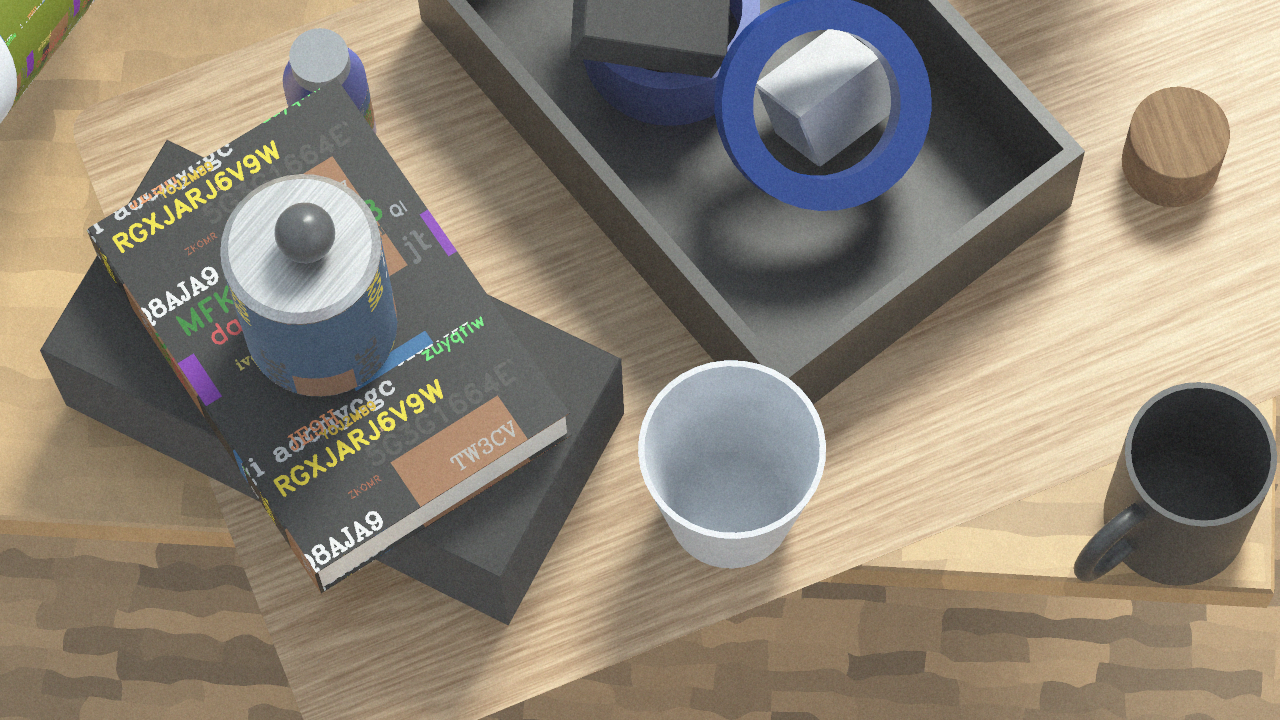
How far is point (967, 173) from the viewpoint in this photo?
198.8 centimetres

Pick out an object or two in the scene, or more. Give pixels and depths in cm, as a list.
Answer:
- can [316, 302]: 172.6 cm
- ball [304, 232]: 170.9 cm

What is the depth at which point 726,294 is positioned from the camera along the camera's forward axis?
1967 millimetres

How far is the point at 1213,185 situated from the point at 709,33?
28.1cm

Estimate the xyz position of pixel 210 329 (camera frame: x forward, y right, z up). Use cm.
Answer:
(183.9, -20.9, 1.5)

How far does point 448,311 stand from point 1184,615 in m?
0.863

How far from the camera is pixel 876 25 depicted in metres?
1.912

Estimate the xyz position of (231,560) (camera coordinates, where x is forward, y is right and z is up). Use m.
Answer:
(2.567, -0.277, -0.136)

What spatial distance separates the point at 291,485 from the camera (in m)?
1.812

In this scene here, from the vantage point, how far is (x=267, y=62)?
6.620 feet

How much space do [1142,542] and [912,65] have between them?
0.878 ft

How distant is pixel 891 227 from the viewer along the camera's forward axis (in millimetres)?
1978

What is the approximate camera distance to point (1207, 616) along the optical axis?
2.545m

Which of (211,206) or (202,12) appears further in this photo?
(202,12)

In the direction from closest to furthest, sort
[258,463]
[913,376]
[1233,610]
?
[258,463], [913,376], [1233,610]

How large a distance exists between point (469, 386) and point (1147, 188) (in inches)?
15.31

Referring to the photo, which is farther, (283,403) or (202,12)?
(202,12)

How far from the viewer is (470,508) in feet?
6.047
